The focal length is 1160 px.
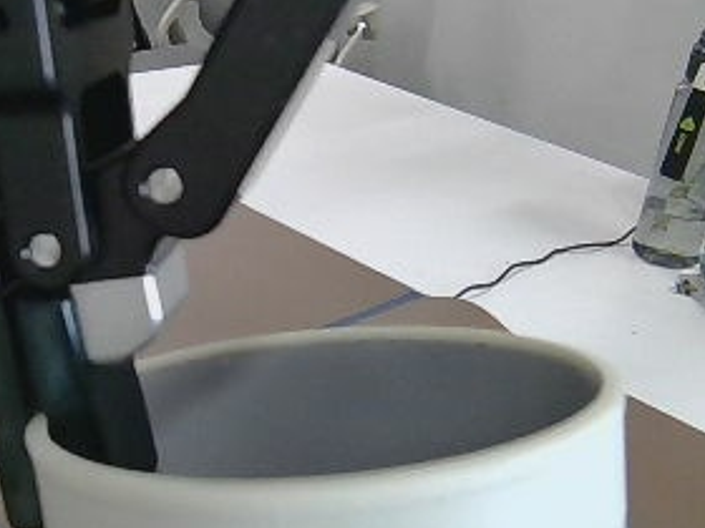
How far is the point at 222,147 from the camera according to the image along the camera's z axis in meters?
0.155

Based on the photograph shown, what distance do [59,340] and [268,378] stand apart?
0.128 ft

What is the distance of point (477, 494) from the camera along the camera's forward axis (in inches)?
5.42

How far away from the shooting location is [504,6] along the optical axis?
115.18 inches

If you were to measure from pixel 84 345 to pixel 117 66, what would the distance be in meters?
0.041

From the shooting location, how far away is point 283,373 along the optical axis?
190 mm

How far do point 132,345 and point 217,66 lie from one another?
0.042 m

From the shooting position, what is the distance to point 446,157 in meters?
1.471

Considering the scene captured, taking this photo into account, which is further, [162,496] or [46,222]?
[46,222]

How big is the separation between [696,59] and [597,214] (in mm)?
238

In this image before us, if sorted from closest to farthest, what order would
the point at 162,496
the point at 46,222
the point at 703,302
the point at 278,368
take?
the point at 162,496 < the point at 46,222 < the point at 278,368 < the point at 703,302

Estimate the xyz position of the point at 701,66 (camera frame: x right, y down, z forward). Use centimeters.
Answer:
(32.7, -18.7, 116.7)

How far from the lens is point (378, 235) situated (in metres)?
1.214

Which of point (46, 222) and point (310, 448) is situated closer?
point (46, 222)

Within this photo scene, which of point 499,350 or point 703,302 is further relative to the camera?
point 703,302

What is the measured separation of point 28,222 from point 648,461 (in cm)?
58.7

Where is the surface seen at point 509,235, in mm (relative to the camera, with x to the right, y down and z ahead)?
(163, -30, 1265)

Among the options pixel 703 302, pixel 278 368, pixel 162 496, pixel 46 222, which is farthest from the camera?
pixel 703 302

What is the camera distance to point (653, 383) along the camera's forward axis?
3.326 ft

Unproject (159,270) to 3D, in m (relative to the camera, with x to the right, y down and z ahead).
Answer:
(-0.027, 0.001, 0.165)

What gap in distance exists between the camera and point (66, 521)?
14.8 centimetres

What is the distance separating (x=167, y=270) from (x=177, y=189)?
1.5 cm

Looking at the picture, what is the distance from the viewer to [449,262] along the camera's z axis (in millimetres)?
1180
